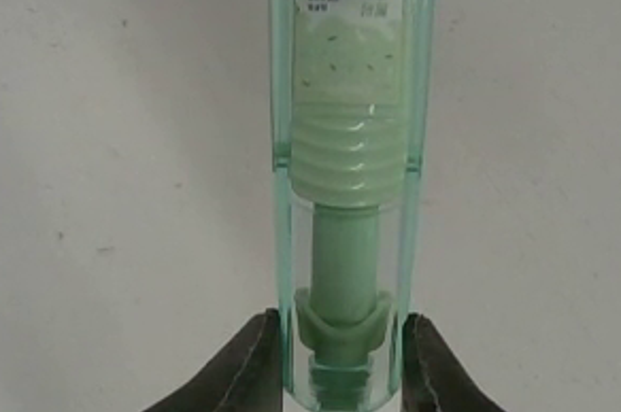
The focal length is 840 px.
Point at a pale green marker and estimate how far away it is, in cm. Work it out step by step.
Location: (349, 39)
Endpoints: (273, 158), (422, 158)
Apparent size = 422 - 273 = 149 px
Actual size: about 2.5 cm
Distance = focal length * actual size / apparent size = 840 * 2.5 / 149 = 14.1 cm
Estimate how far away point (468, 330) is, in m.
0.379
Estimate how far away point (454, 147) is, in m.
0.429
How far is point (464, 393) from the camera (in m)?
0.107
